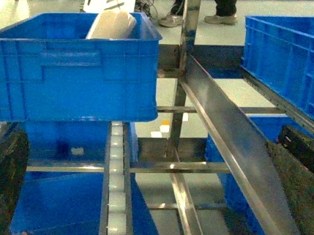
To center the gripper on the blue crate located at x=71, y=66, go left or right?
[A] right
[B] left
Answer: B
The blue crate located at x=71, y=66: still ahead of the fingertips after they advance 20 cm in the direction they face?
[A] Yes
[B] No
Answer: A
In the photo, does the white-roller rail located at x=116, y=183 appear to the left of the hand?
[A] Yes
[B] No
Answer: A
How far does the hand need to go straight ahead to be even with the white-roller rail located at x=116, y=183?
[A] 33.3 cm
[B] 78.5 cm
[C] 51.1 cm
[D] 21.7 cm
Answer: D
